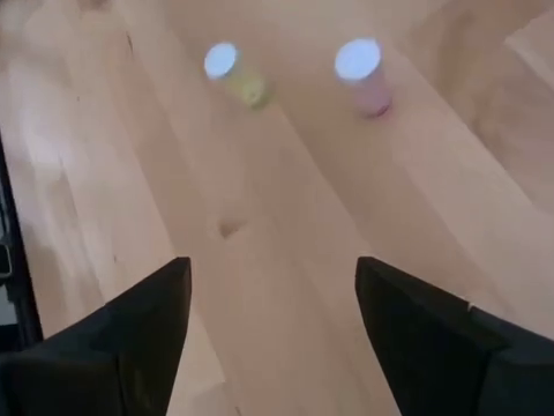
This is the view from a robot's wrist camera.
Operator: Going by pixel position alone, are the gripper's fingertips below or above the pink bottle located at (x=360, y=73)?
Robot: Below.
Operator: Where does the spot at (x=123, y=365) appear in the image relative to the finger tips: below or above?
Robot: Below.
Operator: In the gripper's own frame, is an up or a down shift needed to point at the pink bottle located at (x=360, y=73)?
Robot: Up.
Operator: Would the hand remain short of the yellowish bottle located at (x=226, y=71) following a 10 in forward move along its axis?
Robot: No.
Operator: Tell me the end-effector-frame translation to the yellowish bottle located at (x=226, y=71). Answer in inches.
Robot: 0.8 in left / 2.1 in up / 7.0 in forward.
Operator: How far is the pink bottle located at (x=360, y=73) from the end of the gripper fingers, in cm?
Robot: About 15.2 cm.
